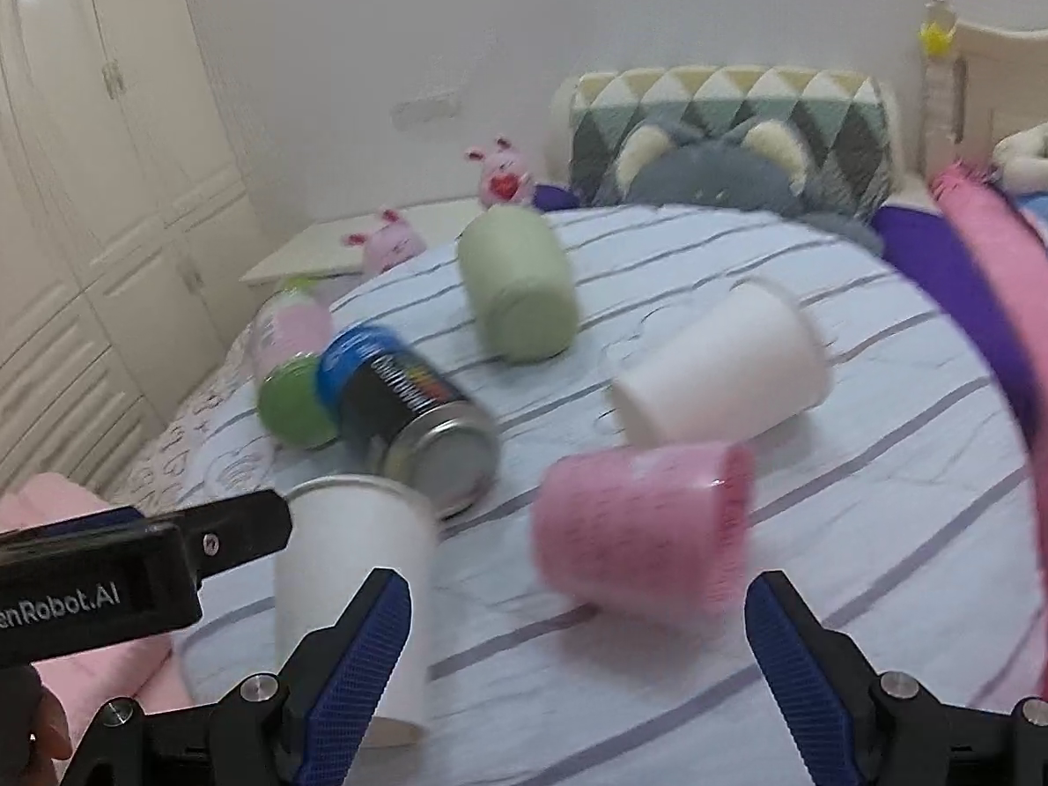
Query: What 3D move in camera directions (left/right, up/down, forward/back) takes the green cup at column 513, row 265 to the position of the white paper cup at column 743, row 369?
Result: Right 0.108 meters, down 0.075 meters, back 0.097 meters.
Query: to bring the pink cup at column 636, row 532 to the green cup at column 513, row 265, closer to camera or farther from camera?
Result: Farther.
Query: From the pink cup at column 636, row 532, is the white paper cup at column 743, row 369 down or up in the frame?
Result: Up.
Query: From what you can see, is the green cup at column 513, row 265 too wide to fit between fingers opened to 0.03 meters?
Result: Yes.
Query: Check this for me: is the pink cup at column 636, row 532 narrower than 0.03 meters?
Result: No.
